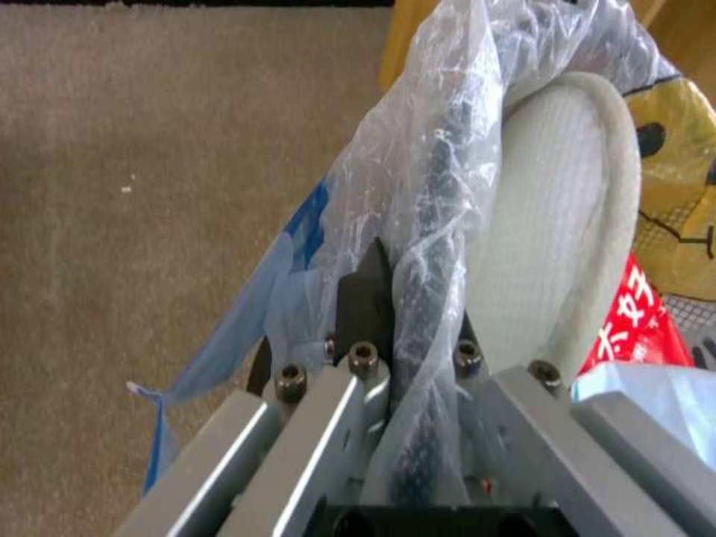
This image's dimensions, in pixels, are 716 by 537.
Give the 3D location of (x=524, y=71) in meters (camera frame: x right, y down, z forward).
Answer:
(0.070, -0.062, 0.148)

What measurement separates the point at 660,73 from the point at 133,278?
494 millimetres

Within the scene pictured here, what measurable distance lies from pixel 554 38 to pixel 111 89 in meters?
0.645

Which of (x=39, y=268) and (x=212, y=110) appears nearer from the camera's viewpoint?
(x=39, y=268)

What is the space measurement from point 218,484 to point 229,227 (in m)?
0.461

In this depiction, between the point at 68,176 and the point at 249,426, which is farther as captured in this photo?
the point at 68,176

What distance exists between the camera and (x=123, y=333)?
400mm

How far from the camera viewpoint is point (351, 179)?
0.538ft

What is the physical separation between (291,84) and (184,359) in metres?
0.449

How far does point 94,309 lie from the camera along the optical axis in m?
0.405

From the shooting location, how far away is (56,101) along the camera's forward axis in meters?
0.530

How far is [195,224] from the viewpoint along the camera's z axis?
490 millimetres

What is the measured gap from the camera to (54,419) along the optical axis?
1.141 ft

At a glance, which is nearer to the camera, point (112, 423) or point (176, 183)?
point (112, 423)

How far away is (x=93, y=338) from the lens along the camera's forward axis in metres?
0.391

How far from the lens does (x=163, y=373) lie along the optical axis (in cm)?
39.2

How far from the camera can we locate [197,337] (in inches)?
16.49

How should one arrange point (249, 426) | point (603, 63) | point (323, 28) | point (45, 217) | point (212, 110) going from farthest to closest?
point (323, 28) → point (212, 110) → point (45, 217) → point (603, 63) → point (249, 426)

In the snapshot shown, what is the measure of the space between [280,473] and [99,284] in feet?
1.481

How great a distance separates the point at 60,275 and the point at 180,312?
0.454 feet

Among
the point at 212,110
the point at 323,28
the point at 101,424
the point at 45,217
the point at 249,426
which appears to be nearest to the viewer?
the point at 249,426

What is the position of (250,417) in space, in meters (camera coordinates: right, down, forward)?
(-0.024, 0.025, 0.084)

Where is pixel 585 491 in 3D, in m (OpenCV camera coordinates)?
(0.041, 0.030, 0.064)
